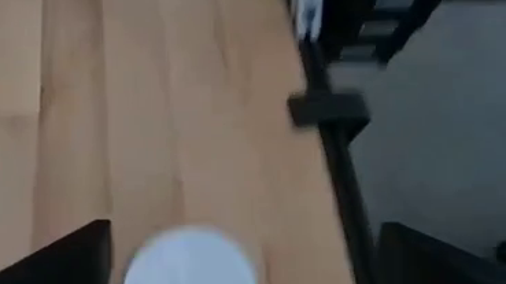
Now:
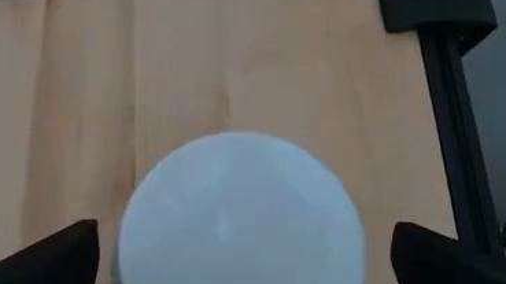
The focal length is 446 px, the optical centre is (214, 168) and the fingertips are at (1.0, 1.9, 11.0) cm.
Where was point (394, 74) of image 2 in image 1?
[300, 161]
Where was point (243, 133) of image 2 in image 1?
[191, 228]
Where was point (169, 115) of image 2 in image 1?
[138, 200]
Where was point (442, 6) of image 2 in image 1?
[331, 108]
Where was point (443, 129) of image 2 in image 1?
[341, 199]
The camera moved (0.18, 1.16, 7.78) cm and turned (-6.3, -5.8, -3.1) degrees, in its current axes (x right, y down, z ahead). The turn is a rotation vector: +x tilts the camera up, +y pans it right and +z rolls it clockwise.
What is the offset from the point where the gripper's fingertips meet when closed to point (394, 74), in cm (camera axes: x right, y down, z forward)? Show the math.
In image 1: (300, 161)
Lens distortion: small
Without the rotation = (300, 161) rotated by (6.3, 5.8, 3.1) degrees = (350, 117)
Disparity in x = 350 - 394 = -44 px
Pixels from centre = 350 - 214 = 136 px
Depth = (focal length * move right - pixels from centre * move ahead) / disparity = (446 * 0.18 - 136 * 7.78) / (-44) = (80.28 - 1058.08) / (-44) = -977.8 / (-44) = 22.2 cm
Right of the camera = (x - centre x) * depth / focal length = (394 - 214) * 22.2 / 446 = 9.0 cm
Down from the camera = (y - centre y) * depth / focal length = (74 - 168) * 22.2 / 446 = -4.7 cm
Offset = (right, down, depth) - fingertips = (9.0, -4.7, 22.2) - (1.0, 1.9, 11.0) = (8.0, -6.6, 11.2) cm
Between the fingers? no
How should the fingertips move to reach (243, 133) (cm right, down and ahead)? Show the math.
In image 1: (191, 228)
Lens distortion: small
Without the rotation = (191, 228) rotated by (6.3, 5.8, 3.1) degrees = (234, 178)
Disparity in y = 178 - 133 = 45 px
Pixels from centre = 178 - 168 = 10 px
Depth = (focal length * move down - pixels from centre * move ahead) / disparity = (446 * 1.16 - 10 * 7.78) / 45 = (517.36 - 77.8) / 45 = 439.56 / 45 = 9.8 cm
Right of the camera = (x - centre x) * depth / focal length = (243 - 214) * 9.8 / 446 = 0.6 cm
Down from the camera = (y - centre y) * depth / focal length = (133 - 168) * 9.8 / 446 = -0.8 cm
Offset = (right, down, depth) - fingertips = (0.6, -0.8, 9.8) - (1.0, 1.9, 11.0) = (-0.4, -2.7, -1.2) cm
Between the fingers? no
